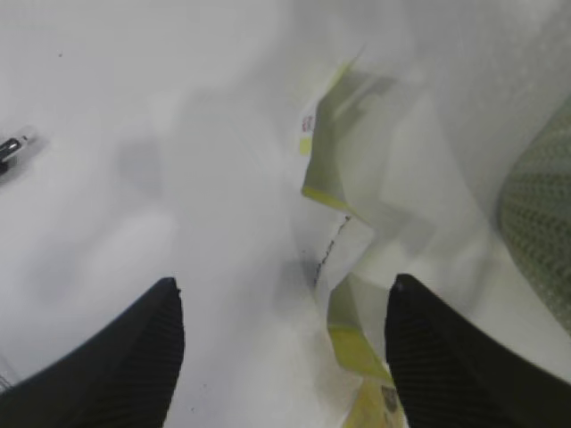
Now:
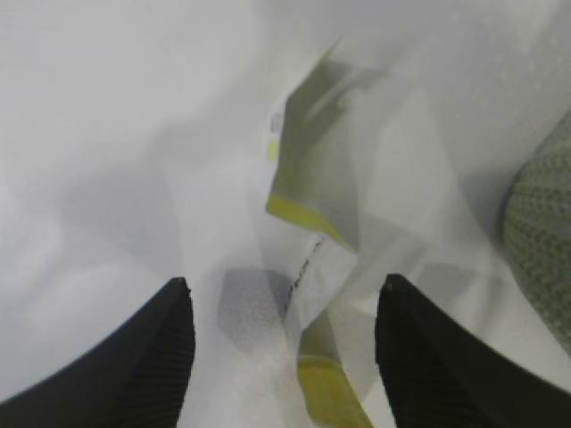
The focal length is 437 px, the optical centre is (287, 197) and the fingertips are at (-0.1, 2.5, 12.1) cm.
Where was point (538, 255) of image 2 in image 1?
[532, 233]
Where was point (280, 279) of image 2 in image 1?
[309, 257]
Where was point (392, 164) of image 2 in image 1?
[404, 157]
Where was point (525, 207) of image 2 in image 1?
[521, 192]
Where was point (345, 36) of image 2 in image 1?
[364, 50]
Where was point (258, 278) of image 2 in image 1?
[291, 256]
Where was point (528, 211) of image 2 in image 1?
[524, 196]
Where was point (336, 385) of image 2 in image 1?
[360, 346]
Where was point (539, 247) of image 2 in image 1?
[532, 226]
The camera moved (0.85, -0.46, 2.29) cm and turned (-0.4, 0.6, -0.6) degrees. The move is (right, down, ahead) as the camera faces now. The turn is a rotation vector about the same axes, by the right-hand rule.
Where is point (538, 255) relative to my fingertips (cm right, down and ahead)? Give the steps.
In image 1: (532, 233)
Lens distortion: small
Without the rotation = (532, 233) rotated by (0.4, -0.6, 0.6) degrees = (526, 232)
Shift in y = 232 - 255 = -23 px
Pixels from centre = 232 - 197 = 35 px
Depth = (focal length * move down - pixels from centre * move ahead) / shift = (437 * (-0.46) - 35 * 2.29) / (-23) = (-201.02 - 80.15) / (-23) = -281.17 / (-23) = 12.2 cm
Right of the camera = (x - centre x) * depth / focal length = (538 - 287) * 12.2 / 437 = 7.0 cm
Down from the camera = (y - centre y) * depth / focal length = (255 - 197) * 12.2 / 437 = 1.6 cm
Offset = (right, down, depth) - fingertips = (7.0, 1.6, 12.2) - (-0.1, 2.5, 12.1) = (7.1, -0.9, 0.1) cm
If I closed now, would that point be between the fingertips? no
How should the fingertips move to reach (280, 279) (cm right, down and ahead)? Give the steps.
In image 1: (309, 257)
Lens distortion: small
Without the rotation = (309, 257) rotated by (0.4, -0.6, 0.6) degrees = (304, 254)
Shift in y = 254 - 279 = -25 px
Pixels from centre = 254 - 197 = 57 px
Depth = (focal length * move down - pixels from centre * move ahead) / shift = (437 * (-0.46) - 57 * 2.29) / (-25) = (-201.02 - 130.53) / (-25) = -331.55 / (-25) = 13.3 cm
Right of the camera = (x - centre x) * depth / focal length = (280 - 287) * 13.3 / 437 = -0.2 cm
Down from the camera = (y - centre y) * depth / focal length = (279 - 197) * 13.3 / 437 = 2.5 cm
Offset = (right, down, depth) - fingertips = (-0.2, 2.5, 13.3) - (-0.1, 2.5, 12.1) = (-0.1, 0.0, 1.2) cm
If I closed now, would that point be between the fingertips? maybe
